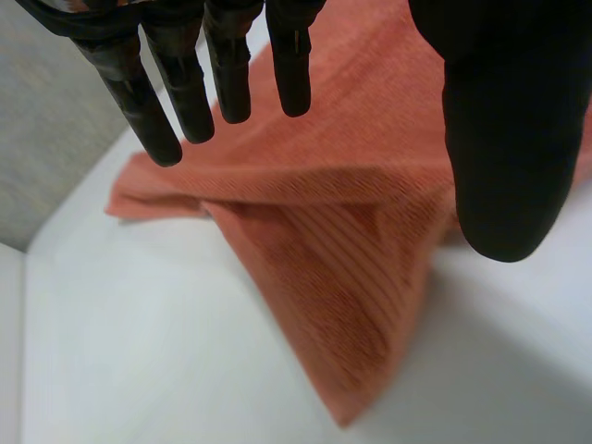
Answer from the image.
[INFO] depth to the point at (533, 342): 15 cm
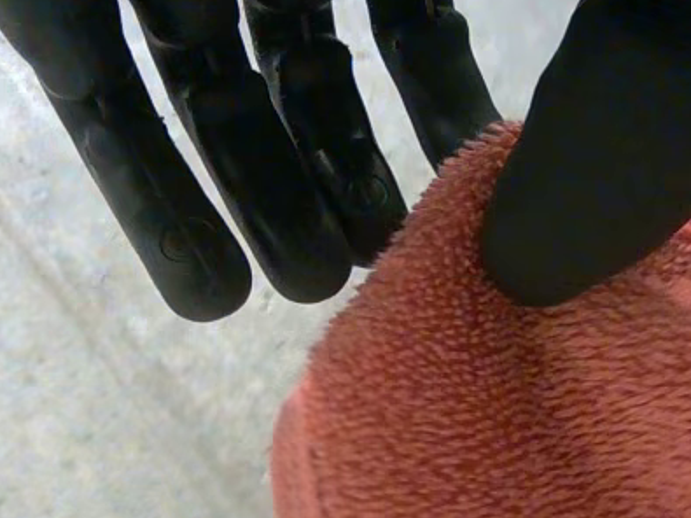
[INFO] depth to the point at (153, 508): 69 cm
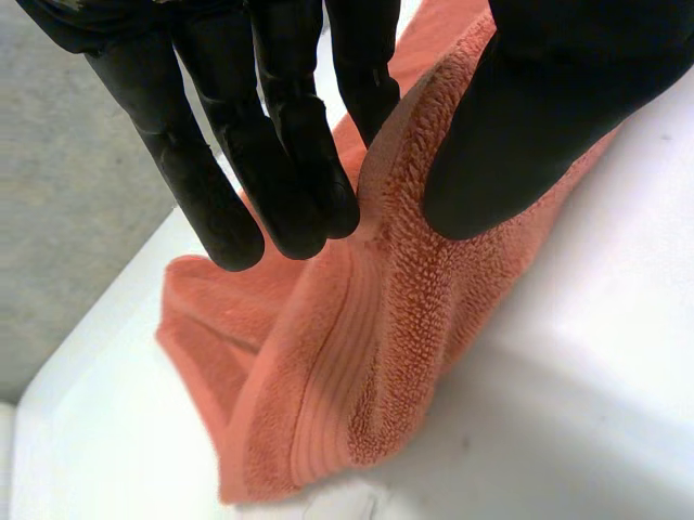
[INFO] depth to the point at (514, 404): 18 cm
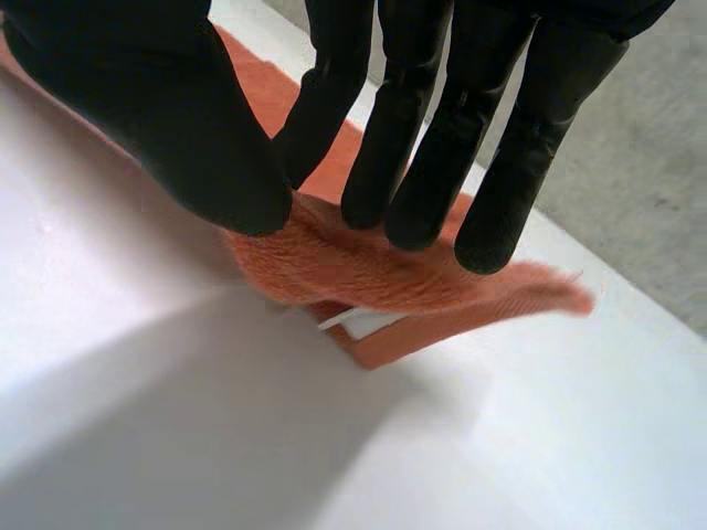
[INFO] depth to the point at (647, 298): 57 cm
